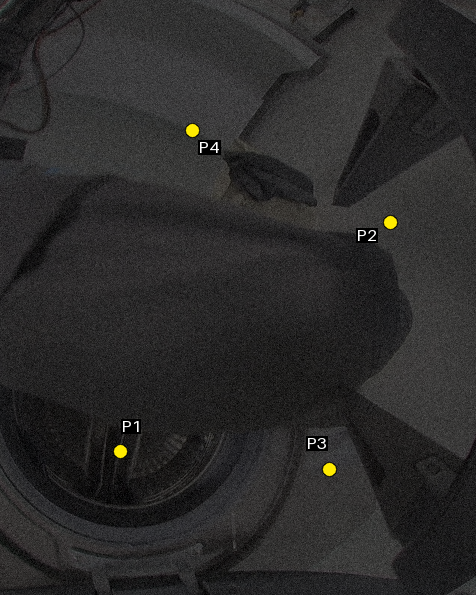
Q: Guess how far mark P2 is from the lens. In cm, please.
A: 42.3 cm.
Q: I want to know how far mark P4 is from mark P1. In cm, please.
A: 266.6 cm.
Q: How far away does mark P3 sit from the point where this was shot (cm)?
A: 21.9 cm.
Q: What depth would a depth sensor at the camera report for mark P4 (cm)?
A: 176.4 cm.
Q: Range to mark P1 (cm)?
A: 30.2 cm.
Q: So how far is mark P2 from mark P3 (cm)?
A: 57.9 cm.
